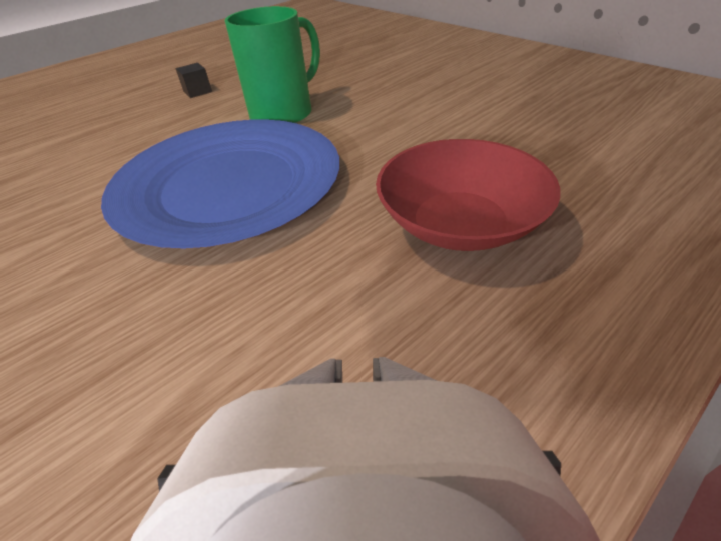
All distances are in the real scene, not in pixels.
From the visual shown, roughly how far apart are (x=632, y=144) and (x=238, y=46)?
1.264ft

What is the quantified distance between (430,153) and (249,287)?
0.588 feet

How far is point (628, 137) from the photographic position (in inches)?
15.82

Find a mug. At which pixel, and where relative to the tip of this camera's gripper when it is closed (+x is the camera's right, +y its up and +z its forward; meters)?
(273, 61), offset (-0.085, 0.247, 0.260)

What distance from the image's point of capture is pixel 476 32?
656mm

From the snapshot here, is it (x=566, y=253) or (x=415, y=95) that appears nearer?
(x=566, y=253)

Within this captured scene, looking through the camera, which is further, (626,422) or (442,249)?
(442,249)

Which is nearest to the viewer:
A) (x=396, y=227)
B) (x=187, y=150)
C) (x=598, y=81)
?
(x=396, y=227)

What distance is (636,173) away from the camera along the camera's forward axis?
35.9cm

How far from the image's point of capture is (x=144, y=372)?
0.811 feet

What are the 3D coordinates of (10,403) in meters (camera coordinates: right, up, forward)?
(-0.196, -0.074, 0.238)

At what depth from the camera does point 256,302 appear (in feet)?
0.923

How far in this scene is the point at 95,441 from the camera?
0.219 m

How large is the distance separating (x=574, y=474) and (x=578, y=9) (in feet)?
1.961

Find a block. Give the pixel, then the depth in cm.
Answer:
[194,80], 53.0 cm

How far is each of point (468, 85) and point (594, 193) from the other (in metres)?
0.242

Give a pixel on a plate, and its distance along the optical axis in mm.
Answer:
(220, 183), 382 mm

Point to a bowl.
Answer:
(467, 193)

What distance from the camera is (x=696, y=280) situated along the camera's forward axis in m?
0.271

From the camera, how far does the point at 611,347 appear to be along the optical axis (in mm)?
239

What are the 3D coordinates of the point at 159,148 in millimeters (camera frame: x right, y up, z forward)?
(-197, 119, 415)
